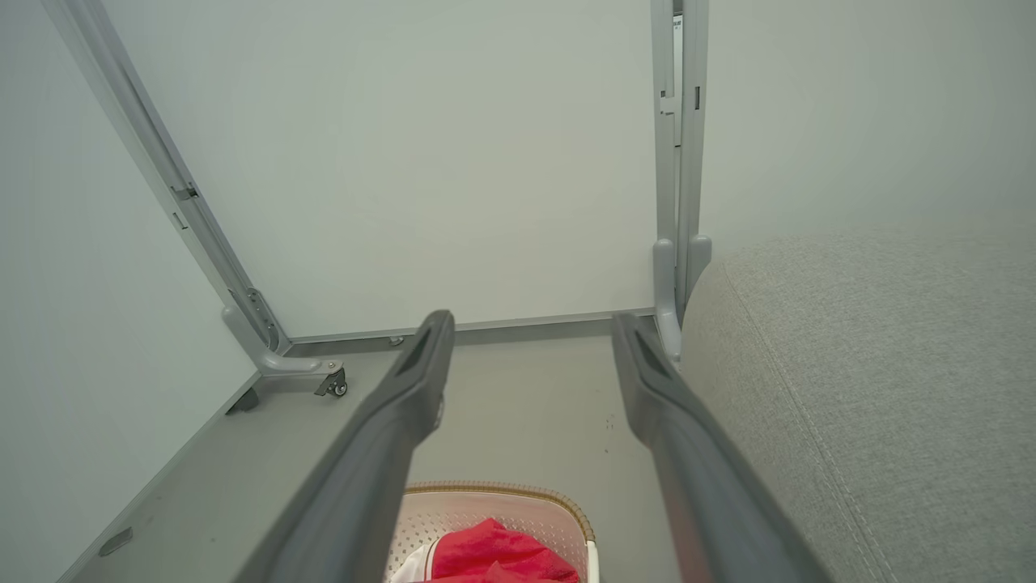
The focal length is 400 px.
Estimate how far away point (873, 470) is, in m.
0.23
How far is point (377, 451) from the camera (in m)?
0.07
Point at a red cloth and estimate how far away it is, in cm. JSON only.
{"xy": [487, 553], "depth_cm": 47.4}
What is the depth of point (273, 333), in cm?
100.8
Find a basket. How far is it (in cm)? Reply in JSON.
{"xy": [443, 507], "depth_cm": 50.3}
